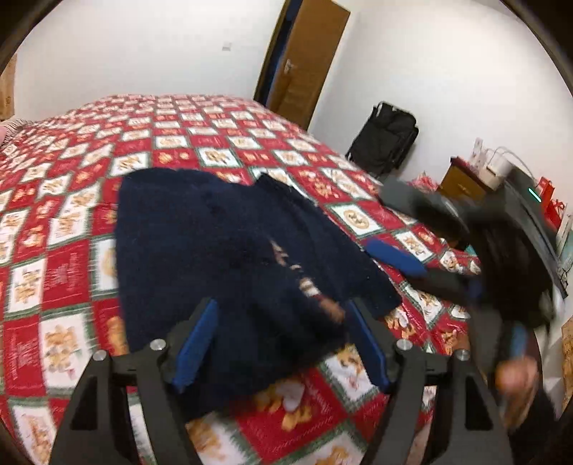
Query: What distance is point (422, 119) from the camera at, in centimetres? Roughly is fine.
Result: About 141 cm.
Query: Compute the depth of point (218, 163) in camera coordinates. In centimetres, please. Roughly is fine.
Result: About 42 cm.
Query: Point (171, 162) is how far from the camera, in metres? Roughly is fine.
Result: About 0.37 m.
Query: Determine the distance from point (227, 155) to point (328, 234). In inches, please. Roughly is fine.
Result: About 12 in.
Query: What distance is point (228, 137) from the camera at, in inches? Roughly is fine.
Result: About 21 in.
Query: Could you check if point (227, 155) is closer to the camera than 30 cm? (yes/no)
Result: No.
